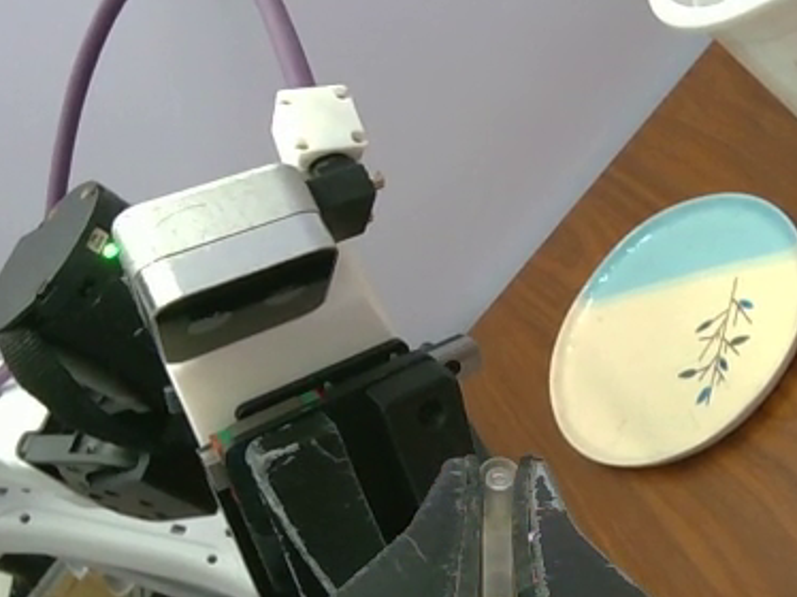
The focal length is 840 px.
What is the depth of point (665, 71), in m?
0.731
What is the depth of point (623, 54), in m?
0.717
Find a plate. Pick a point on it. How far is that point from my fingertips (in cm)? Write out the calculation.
Where the fingertips would meet: at (499, 476), depth ≈ 14.9 cm
Plate: at (682, 331), depth ≈ 56.3 cm
Ahead = object depth - fingertip depth = 56.3 - 14.9 = 41.4 cm
Right of the fingertips ≈ 11.9 cm
Down from the fingertips ≈ -4.8 cm
Total distance = sqrt(ahead^2 + right^2 + down^2) = sqrt(41.4^2 + 11.9^2 + (-4.8)^2) = 43.3 cm
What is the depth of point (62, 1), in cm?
56.3
